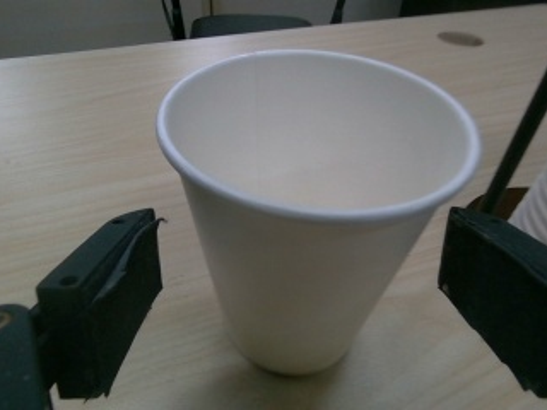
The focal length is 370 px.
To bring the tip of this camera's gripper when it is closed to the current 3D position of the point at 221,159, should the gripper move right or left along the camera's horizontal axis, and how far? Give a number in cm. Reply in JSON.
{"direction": "left", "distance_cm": 2.4}

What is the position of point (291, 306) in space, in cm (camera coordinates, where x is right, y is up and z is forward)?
(0.4, -2.5, 9.3)

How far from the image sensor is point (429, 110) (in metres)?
0.10

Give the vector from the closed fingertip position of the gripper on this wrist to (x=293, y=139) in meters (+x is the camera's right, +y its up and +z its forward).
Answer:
(0.000, 0.031, 0.018)

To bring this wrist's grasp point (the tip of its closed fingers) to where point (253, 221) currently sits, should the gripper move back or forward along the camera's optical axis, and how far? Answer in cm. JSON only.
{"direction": "back", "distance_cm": 4.5}

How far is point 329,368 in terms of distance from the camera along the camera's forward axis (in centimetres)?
13.7

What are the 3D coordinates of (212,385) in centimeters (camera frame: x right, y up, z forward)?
(-2.1, -6.4, 13.0)

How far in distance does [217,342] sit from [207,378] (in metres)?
0.01

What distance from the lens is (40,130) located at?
0.797 feet

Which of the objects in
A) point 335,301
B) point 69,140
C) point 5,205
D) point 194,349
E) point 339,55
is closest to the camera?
point 335,301

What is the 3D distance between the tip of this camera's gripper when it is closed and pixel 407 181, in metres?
0.04

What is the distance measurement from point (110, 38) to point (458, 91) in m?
1.25

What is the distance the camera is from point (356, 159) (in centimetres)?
12.7

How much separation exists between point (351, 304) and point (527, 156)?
8.60 inches

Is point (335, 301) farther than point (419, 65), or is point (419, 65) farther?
point (419, 65)

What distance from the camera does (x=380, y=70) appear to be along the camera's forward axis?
111 mm

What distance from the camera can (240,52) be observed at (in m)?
0.36

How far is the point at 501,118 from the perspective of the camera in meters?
0.28

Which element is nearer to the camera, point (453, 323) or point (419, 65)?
point (453, 323)

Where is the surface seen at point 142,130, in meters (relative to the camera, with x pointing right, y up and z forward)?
(-0.088, 0.050, 0.248)

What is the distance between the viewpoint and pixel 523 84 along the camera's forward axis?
33.0 centimetres

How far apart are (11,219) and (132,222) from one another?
0.460 feet

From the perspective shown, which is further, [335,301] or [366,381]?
[366,381]

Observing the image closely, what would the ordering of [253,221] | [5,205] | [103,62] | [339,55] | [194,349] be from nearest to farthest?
1. [253,221]
2. [339,55]
3. [194,349]
4. [5,205]
5. [103,62]

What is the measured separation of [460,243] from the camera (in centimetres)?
8.9

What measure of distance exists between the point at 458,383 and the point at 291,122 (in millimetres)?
111

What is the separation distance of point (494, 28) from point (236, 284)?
506 millimetres
